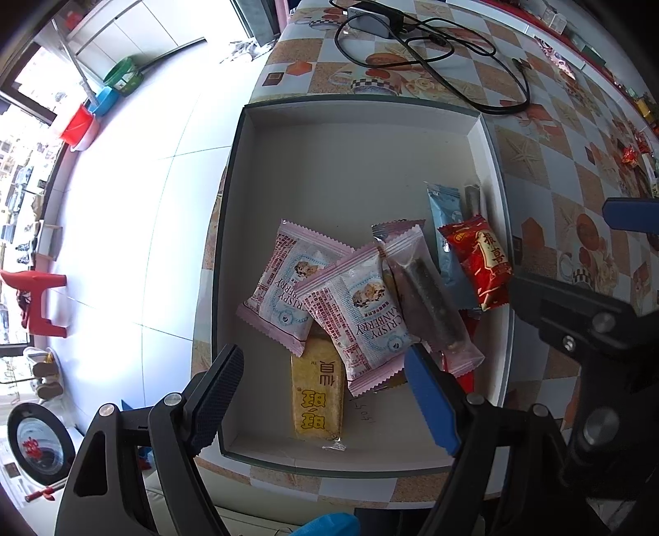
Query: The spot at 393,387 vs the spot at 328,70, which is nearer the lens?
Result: the spot at 393,387
